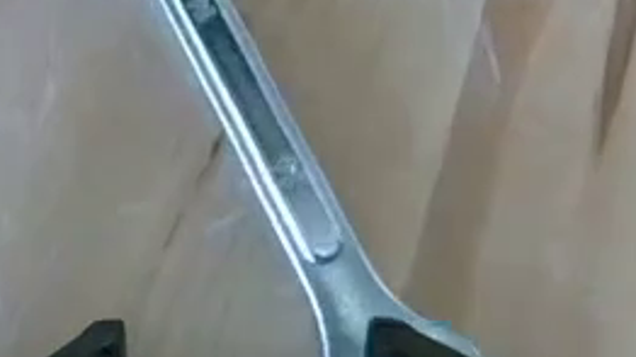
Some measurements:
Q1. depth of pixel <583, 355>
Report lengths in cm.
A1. 13.5 cm

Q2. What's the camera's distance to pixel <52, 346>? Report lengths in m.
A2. 0.122 m

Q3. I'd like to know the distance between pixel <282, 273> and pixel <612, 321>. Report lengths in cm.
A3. 5.5 cm

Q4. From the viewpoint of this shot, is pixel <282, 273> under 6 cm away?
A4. No

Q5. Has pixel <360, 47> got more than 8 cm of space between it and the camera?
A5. Yes

